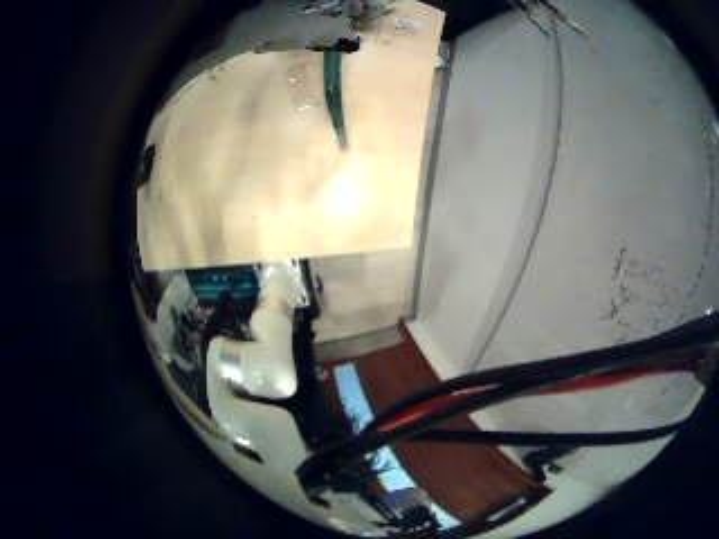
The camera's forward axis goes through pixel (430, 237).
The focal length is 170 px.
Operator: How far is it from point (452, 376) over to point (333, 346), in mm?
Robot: It comes to 1101 millimeters.
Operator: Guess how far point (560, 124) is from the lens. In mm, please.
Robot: It's roughly 437 millimeters from the lens.
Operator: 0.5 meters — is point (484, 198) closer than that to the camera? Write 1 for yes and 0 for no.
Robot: 0
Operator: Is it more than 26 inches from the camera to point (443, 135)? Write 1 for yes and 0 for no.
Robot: 1
